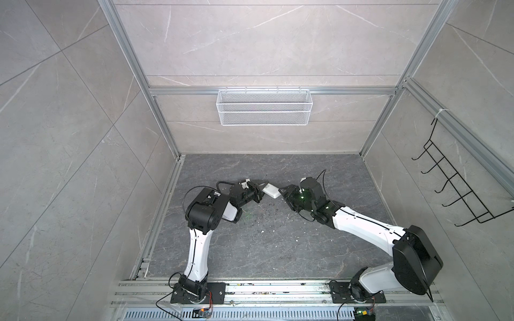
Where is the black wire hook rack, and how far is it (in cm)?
(446, 168), 72.7 cm
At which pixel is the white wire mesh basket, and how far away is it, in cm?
(255, 110), 95.5 cm
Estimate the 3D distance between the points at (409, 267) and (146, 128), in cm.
111.6
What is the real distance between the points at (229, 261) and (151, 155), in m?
0.650
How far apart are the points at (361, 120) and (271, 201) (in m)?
0.677
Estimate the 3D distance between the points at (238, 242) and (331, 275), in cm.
41.4
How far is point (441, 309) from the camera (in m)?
0.729
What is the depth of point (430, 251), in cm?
45.0
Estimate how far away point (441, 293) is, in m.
0.756
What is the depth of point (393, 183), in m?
1.005
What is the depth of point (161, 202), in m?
1.071
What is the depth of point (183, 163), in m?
1.190
